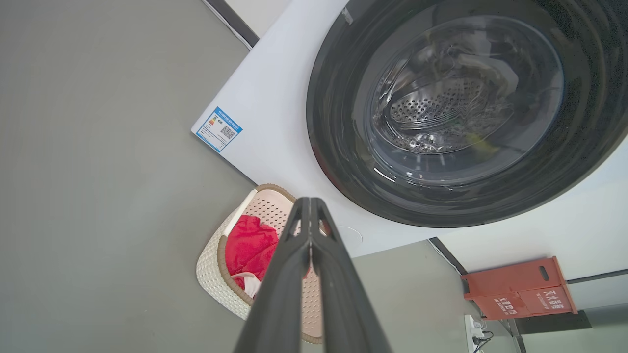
Query: How much distance separates the camera from point (574, 161)?
Result: roughly 0.371 meters
Query: Which of point (98, 327) or point (295, 177) is the shorter distance from the camera?
Result: point (98, 327)
Query: Which one is farther, camera-wise: point (416, 74) or point (501, 232)?
Result: point (501, 232)
Query: From this vantage point, how far off is point (248, 233)?
Result: roughly 0.569 meters
Query: From the camera, how far is point (506, 33)?
Result: roughly 0.321 meters
Query: Distance between point (248, 233) and point (501, 232) please
Result: roughly 1.271 meters
